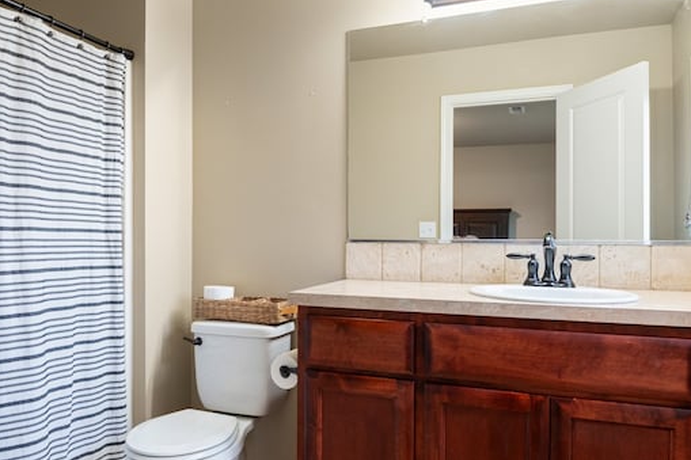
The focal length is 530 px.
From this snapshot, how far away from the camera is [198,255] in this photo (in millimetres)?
2479

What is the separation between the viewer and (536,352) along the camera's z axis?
1.46 metres

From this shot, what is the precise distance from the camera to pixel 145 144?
2.22 m

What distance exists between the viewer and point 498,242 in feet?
6.77

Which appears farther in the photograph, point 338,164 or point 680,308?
point 338,164

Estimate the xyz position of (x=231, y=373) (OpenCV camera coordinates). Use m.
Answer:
(-0.46, 0.58, 2.11)

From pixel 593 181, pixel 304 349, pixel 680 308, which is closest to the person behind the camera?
pixel 680 308

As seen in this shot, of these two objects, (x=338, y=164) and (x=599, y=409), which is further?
(x=338, y=164)

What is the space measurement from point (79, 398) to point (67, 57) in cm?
128

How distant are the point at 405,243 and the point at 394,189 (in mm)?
225

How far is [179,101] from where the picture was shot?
7.96 ft

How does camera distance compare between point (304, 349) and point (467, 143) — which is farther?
point (467, 143)

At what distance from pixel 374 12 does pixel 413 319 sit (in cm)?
134

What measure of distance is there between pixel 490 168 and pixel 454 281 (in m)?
0.45

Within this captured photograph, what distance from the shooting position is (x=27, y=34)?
5.70ft

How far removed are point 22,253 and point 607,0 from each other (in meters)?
2.21

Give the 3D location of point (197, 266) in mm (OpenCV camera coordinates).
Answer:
(-704, 175, 2480)

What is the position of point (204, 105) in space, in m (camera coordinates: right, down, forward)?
(-0.67, -0.59, 2.48)

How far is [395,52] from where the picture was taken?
218cm

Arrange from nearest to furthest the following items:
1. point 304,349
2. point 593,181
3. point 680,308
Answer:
1. point 680,308
2. point 304,349
3. point 593,181

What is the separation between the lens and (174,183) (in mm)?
2379

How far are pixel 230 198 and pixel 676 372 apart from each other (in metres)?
1.79

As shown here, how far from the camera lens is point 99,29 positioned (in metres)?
2.29
